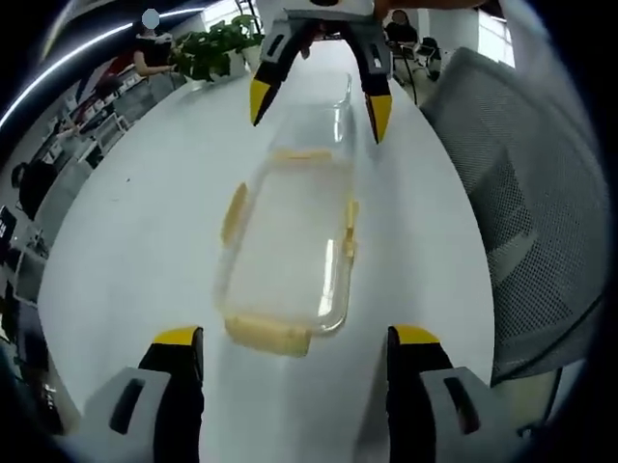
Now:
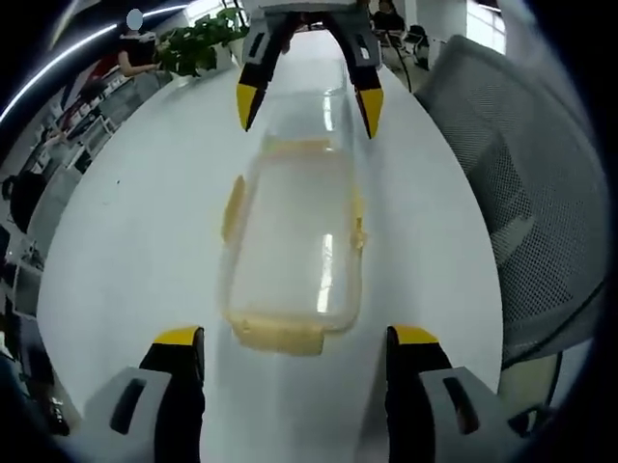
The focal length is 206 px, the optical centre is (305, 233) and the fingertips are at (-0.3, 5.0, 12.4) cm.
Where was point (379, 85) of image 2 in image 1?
[389, 92]
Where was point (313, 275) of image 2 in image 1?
[307, 279]
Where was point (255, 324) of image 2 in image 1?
[246, 322]
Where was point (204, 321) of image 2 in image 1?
[203, 321]
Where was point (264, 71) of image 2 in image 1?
[279, 71]
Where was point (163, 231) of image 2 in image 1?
[168, 229]
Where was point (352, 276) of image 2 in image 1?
[342, 282]
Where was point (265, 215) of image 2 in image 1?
[265, 222]
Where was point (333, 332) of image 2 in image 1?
[320, 334]
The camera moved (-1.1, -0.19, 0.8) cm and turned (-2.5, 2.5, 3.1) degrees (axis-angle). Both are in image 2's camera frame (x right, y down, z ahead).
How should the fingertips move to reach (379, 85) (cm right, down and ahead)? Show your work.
Same point in image 1: (389, 92)
Lens distortion: too large to triangulate
Estimated depth: about 13.5 cm
Right of the camera: about 6.5 cm
Down from the camera: about -12.9 cm
Offset = (right, down, depth) - fingertips = (6.5, -12.9, 13.5) - (-0.3, 5.0, 12.4) = (6.8, -17.9, 1.1) cm
Is that point where the fingertips would close? no
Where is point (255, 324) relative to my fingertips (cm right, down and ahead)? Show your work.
Same point in image 1: (246, 322)
Lens distortion: small
With the camera's turn undone = (246, 322) rotated by (2.5, -2.5, -3.1) degrees = (242, 316)
Parallax in x = 242 - 255 = -13 px
Pixels from centre = 242 - 305 = -63 px
Depth = (focal length * move right - pixels from centre * move ahead) / parallax = (206 * (-1.1) - (-63) * 0.8) / (-13) = (-226.6 - (-50.4)) / (-13) = -176.2 / (-13) = 13.6 cm
Right of the camera: about -3.7 cm
Down from the camera: about 6.6 cm
Offset = (right, down, depth) - fingertips = (-3.7, 6.6, 13.6) - (-0.3, 5.0, 12.4) = (-3.4, 1.6, 1.2) cm
Is that point where the fingertips would close? maybe
